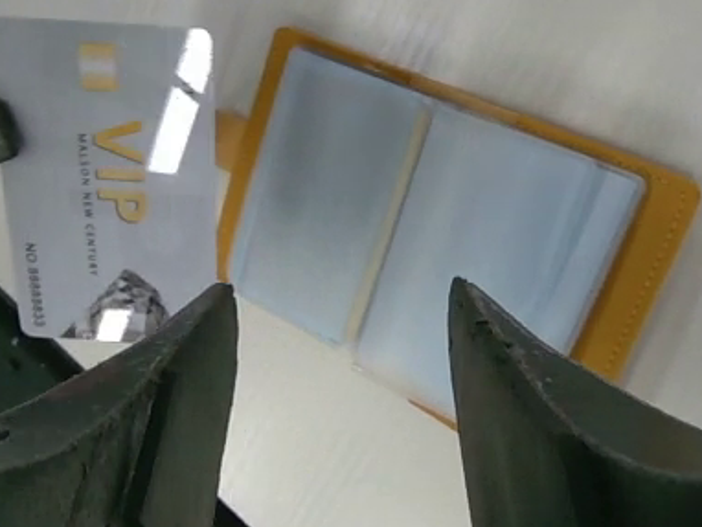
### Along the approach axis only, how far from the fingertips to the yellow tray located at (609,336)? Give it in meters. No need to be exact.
About 0.02m

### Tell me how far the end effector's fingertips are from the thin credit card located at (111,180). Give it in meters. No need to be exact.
About 0.06m

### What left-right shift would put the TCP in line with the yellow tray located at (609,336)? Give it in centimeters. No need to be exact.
Right: 7cm

